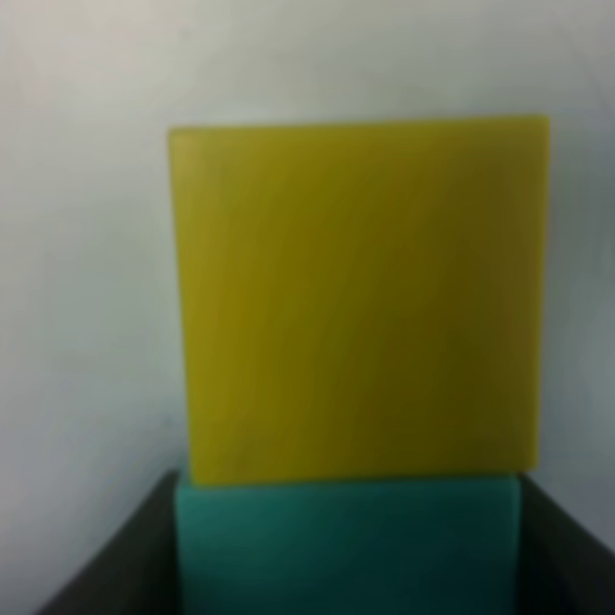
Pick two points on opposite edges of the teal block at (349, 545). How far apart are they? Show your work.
Real size ≈ 4.5 cm
Edge pixels: (177, 545), (518, 545)
Size in the image = 518 - 177 = 341 px
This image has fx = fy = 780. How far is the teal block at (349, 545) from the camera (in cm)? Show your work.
Depth = focal length · real size / size in the image = 780 · 4.5 / 341 = 10.3 cm
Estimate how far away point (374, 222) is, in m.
0.094
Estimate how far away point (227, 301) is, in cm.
9.6
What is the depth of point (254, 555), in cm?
10.2
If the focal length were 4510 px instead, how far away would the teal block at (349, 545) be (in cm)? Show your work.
Depth = focal length · real size / size in the image = 4510 · 4.5 / 341 = 59.5 cm
